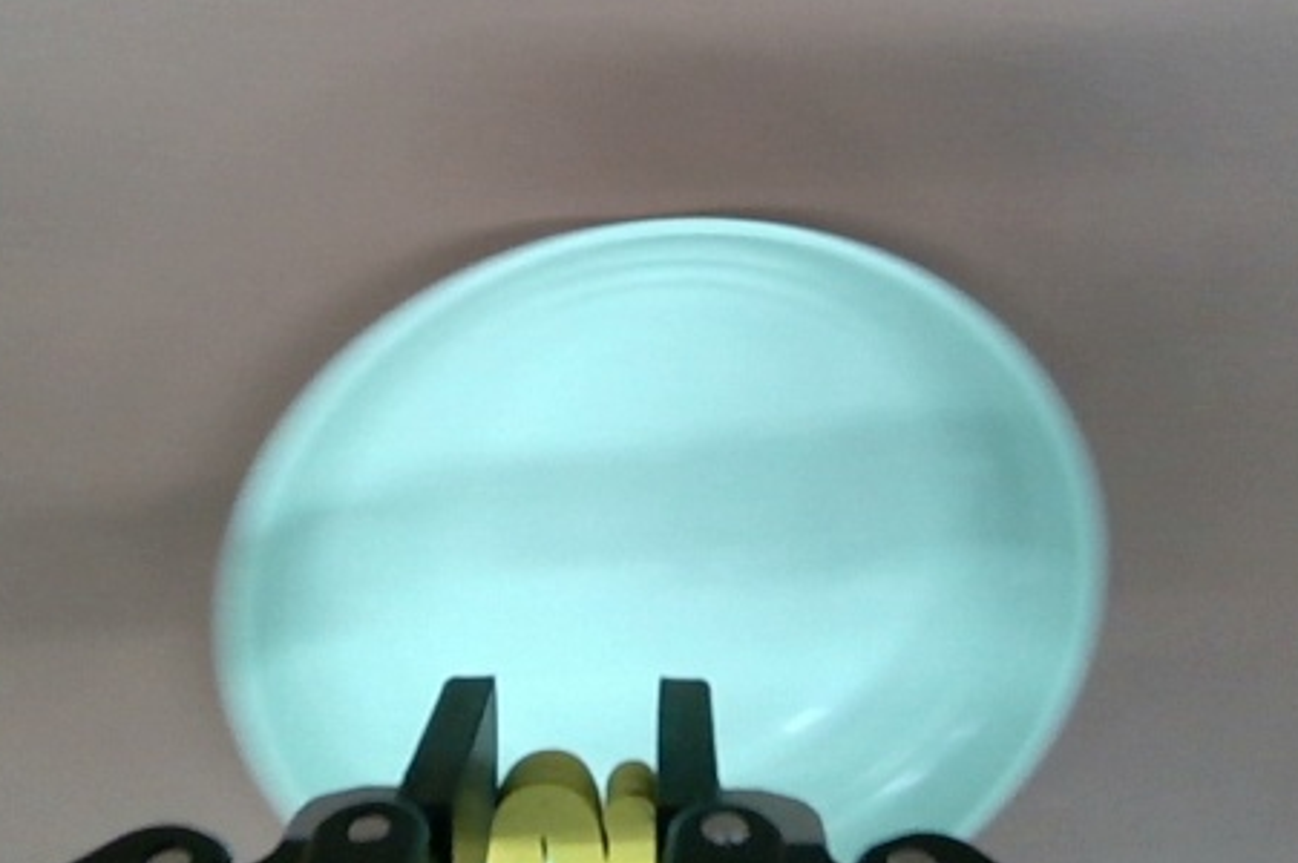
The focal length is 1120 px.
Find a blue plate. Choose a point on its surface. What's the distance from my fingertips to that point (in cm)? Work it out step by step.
Where the fingertips would meet: at (581, 746), depth ~ 16.4 cm
Blue plate: at (746, 458), depth ~ 26.4 cm
Forward = object depth - fingertip depth = 26.4 - 16.4 = 10.0 cm
Right of the fingertips ~ 3.3 cm
Down from the fingertips ~ -3.2 cm
Total distance = sqrt(forward**2 + right**2 + down**2) = sqrt(10.0**2 + 3.3**2 + (-3.2)**2) = 11.0 cm
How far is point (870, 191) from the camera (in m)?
0.250
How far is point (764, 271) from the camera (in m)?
0.241
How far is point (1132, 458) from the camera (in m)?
0.281
